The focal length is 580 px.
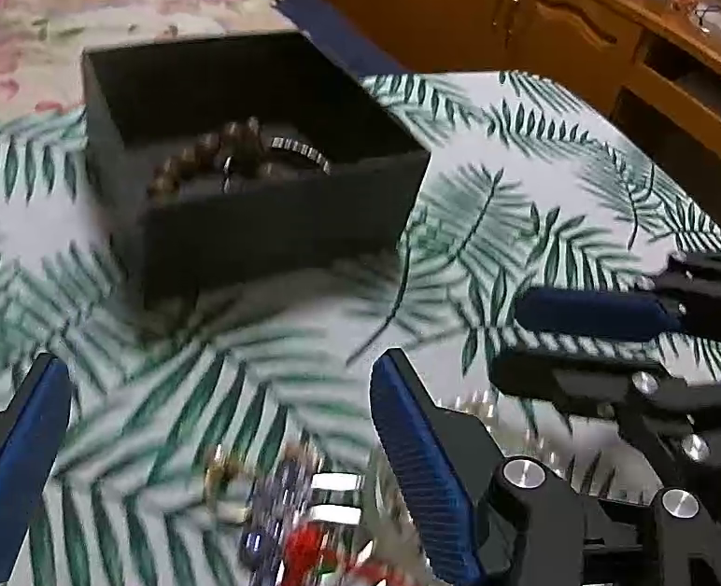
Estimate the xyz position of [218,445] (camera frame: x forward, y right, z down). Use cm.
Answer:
(19.3, -4.8, 5.5)

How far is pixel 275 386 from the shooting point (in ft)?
0.708

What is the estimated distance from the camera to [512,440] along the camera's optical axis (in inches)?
8.84

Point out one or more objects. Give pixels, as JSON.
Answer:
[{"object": "metal bangle", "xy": [299, 151]}]

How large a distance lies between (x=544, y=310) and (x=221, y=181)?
170 mm

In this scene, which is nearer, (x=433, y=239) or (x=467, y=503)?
(x=467, y=503)

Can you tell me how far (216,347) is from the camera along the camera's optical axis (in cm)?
22.0

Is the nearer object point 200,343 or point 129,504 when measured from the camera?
point 129,504

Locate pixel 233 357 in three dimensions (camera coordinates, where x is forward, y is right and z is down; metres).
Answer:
(0.219, -0.048, 0.026)

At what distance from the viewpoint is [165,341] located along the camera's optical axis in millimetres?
215

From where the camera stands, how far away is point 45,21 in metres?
0.963

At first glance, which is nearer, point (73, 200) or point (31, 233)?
point (31, 233)

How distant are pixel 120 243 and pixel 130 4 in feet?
3.657

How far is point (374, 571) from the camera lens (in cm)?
16.1

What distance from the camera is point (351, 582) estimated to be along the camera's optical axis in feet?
0.525

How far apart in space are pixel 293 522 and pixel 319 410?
2.18 inches

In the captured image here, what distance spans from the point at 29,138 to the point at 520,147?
31.8 centimetres

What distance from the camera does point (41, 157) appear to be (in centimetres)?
26.6
